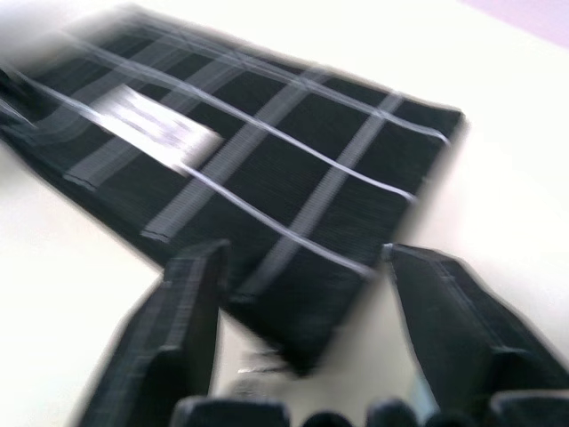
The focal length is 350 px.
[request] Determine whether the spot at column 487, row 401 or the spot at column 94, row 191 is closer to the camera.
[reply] The spot at column 487, row 401
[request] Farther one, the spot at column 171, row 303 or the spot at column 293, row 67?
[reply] The spot at column 293, row 67
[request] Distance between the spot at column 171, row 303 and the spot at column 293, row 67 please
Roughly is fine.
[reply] 18 cm
